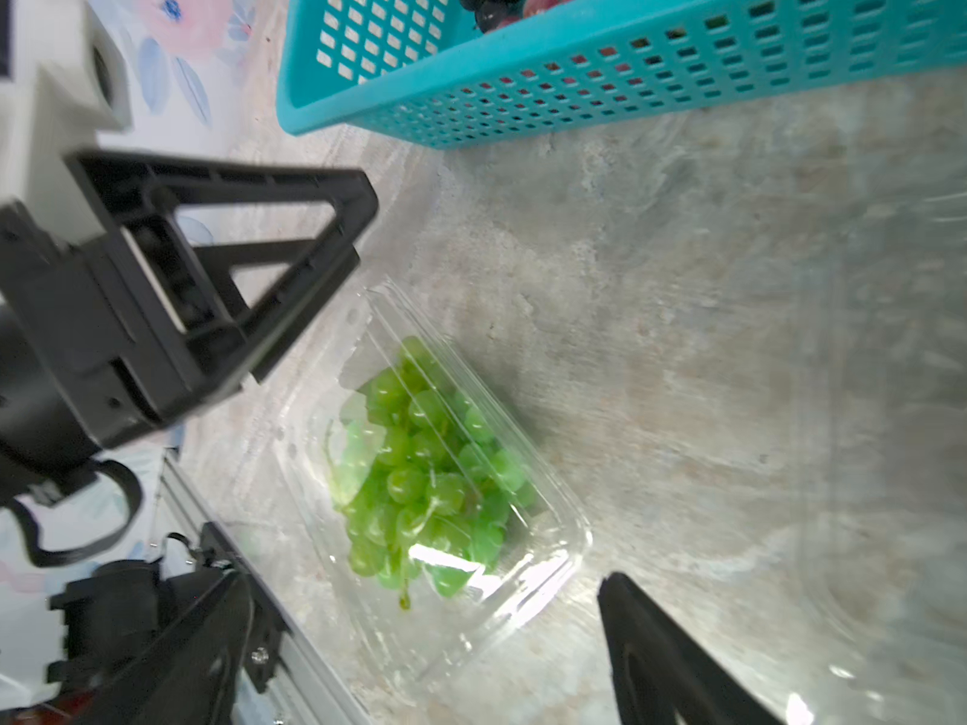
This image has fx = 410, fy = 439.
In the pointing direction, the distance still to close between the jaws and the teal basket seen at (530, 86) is 160 millimeters.
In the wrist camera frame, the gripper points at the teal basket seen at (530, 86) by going up.
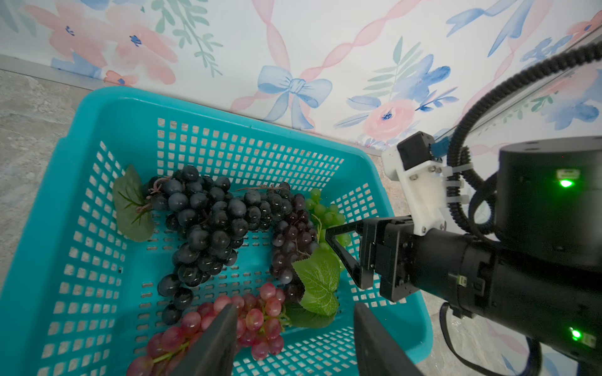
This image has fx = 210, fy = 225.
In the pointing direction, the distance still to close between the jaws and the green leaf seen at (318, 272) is 123 millimeters.
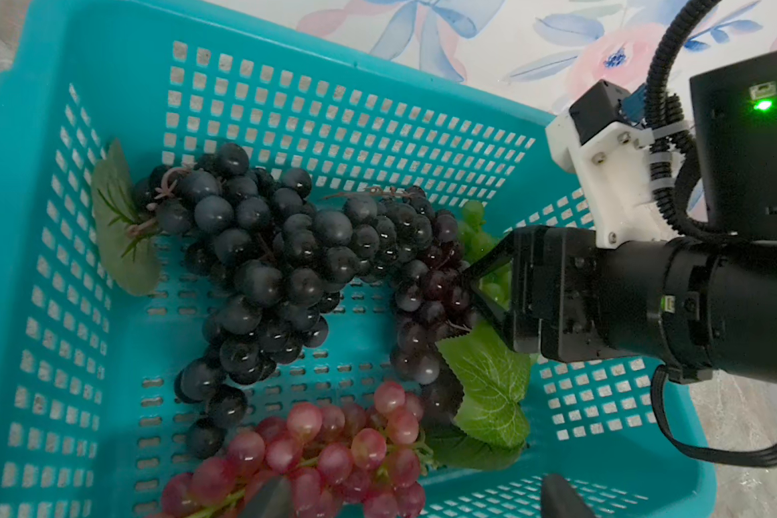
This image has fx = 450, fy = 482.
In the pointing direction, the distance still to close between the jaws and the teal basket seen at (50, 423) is 53 millimeters.
